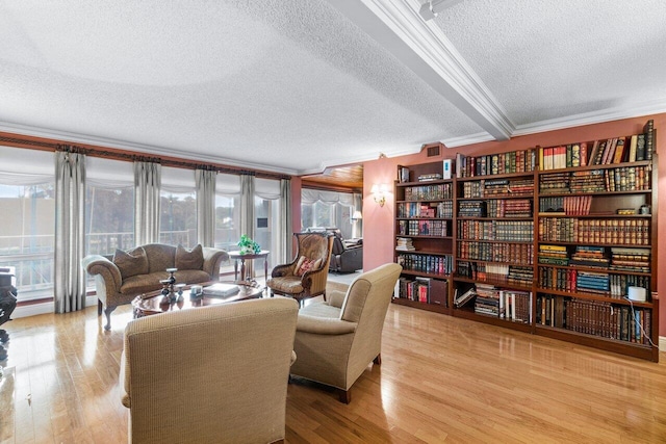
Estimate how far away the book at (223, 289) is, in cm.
323.8
